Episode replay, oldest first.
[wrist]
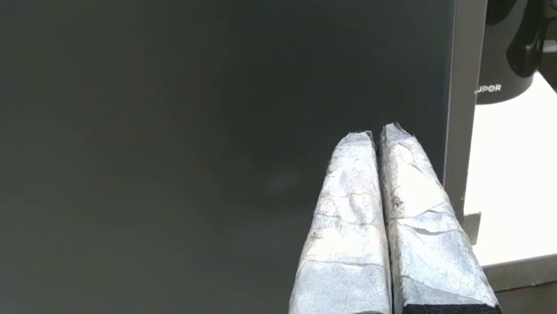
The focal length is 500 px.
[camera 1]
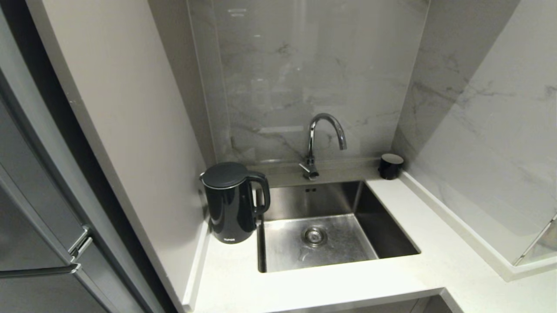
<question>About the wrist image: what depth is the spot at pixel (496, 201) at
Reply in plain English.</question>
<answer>Roughly 0.429 meters.</answer>
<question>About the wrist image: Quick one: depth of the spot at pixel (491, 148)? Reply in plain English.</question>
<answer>I'd say 0.482 meters.</answer>
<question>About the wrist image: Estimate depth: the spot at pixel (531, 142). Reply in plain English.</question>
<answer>About 0.477 meters from the camera.</answer>
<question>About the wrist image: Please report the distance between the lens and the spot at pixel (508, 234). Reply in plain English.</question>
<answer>Somewhere near 0.401 meters.</answer>
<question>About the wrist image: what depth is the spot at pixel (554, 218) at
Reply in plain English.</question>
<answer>About 0.403 meters from the camera.</answer>
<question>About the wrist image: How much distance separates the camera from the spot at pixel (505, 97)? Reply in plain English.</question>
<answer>Roughly 0.529 meters.</answer>
